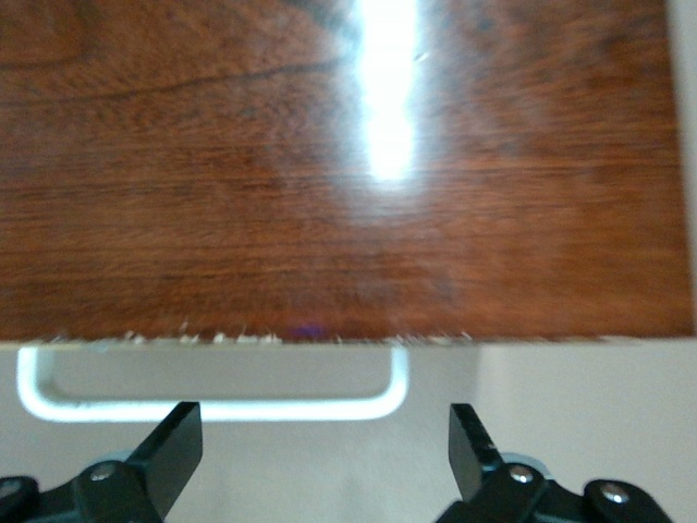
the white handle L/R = Left
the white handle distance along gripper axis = 15.2 centimeters
